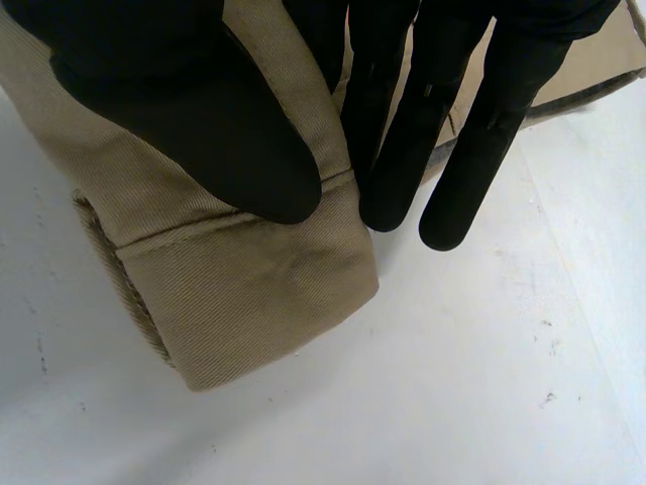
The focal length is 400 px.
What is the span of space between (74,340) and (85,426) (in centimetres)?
2.2

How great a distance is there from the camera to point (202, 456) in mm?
112

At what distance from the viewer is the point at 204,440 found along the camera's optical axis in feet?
0.372

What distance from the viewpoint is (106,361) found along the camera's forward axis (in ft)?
0.349

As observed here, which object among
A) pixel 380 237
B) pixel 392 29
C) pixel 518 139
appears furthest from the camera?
pixel 518 139

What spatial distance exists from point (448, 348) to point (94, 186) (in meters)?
0.139

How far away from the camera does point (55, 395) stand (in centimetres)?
10.0

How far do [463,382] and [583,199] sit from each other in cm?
14.9

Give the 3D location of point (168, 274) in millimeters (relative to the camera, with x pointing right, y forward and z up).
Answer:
(-36, 95, -8)

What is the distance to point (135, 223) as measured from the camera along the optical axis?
92 millimetres

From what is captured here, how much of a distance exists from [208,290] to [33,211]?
0.054 metres

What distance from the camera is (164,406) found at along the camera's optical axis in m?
0.110

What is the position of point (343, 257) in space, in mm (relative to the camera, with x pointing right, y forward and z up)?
(7, 115, -5)

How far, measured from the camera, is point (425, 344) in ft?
0.515

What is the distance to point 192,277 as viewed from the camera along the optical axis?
96 mm

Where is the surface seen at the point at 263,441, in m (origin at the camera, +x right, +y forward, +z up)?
(-0.017, 0.121, -0.062)

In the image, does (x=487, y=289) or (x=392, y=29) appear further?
(x=487, y=289)

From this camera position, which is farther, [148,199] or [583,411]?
[583,411]

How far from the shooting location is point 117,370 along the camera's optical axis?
0.107m

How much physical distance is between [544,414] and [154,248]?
0.607ft

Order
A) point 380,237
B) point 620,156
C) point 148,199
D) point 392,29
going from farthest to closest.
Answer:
point 620,156, point 380,237, point 392,29, point 148,199
